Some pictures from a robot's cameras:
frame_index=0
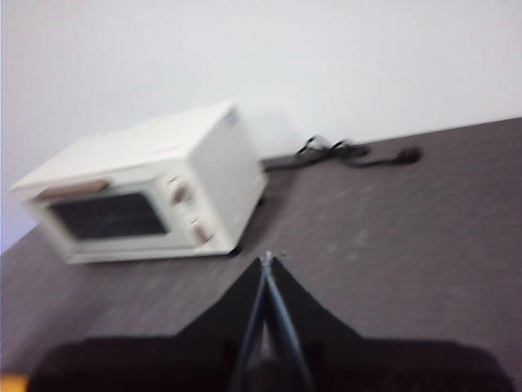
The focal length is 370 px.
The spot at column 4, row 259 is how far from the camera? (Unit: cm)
Approximately 86.5 centimetres.

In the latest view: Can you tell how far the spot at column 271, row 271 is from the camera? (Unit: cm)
Approximately 11.7 centimetres.

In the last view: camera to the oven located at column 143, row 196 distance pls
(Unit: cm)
Approximately 55.2 centimetres.

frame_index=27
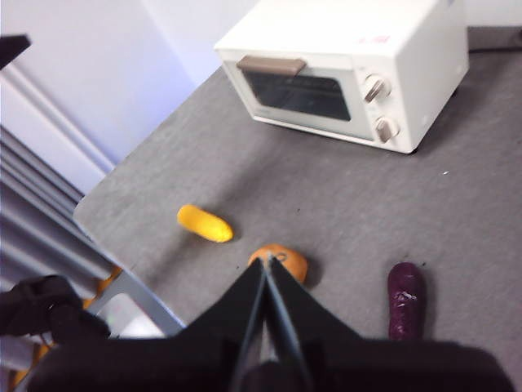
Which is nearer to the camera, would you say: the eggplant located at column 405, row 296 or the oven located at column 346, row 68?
The eggplant.

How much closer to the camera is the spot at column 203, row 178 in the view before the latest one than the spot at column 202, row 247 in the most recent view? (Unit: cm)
13.2 centimetres.

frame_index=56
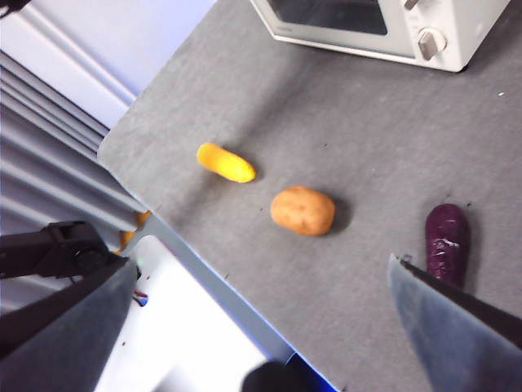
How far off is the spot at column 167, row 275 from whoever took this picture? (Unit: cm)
Approximately 59.6 centimetres.

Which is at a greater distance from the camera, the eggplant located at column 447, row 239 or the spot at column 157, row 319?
The spot at column 157, row 319.

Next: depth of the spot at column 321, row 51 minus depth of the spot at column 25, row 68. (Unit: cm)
Approximately -62.9 centimetres.

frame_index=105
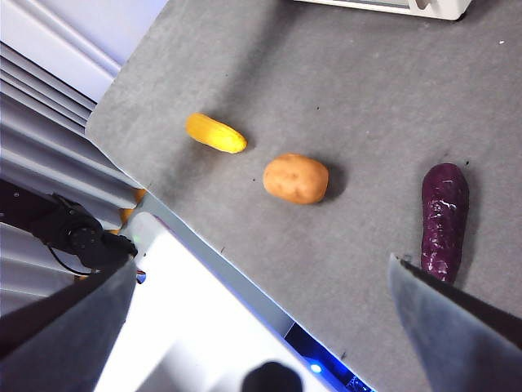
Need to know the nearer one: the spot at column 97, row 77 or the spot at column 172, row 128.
The spot at column 172, row 128.

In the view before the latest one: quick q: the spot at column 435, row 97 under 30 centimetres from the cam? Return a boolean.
False

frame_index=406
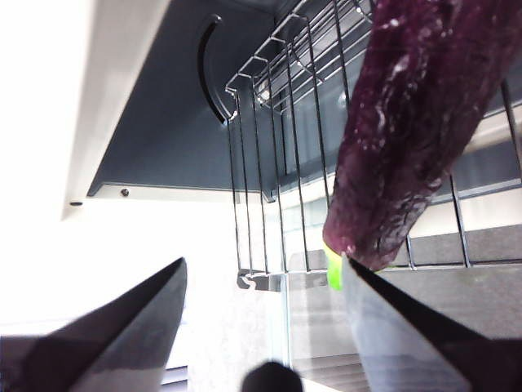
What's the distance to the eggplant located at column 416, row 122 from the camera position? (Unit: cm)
Approximately 11.2 centimetres.

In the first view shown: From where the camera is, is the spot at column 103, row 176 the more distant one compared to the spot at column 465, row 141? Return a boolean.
False

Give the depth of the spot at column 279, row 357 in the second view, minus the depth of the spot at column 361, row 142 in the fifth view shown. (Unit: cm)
-2.1 centimetres.

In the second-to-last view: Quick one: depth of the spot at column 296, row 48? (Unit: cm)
Approximately 60.2 centimetres.

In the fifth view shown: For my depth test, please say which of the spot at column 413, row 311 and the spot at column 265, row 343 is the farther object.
The spot at column 265, row 343.

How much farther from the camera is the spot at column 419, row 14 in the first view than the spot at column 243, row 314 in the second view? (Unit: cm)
56.2 centimetres.

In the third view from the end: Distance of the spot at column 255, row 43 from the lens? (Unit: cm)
Approximately 77.2 centimetres.

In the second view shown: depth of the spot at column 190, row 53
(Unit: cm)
Approximately 149.6 centimetres.

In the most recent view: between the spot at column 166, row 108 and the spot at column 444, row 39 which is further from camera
The spot at column 166, row 108.

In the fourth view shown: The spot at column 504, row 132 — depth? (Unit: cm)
Approximately 39.8 centimetres.

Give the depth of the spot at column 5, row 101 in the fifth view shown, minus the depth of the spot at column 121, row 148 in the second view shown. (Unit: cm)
-147.6 centimetres.

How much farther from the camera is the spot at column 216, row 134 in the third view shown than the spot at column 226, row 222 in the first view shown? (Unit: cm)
12.9 centimetres.

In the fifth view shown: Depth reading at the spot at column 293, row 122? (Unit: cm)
Approximately 31.4 centimetres.

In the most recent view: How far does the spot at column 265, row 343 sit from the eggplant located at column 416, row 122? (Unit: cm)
Approximately 34.2 centimetres.

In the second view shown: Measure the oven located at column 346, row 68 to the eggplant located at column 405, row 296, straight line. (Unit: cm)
Approximately 30.8 centimetres.

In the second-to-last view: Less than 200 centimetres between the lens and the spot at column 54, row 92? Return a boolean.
True

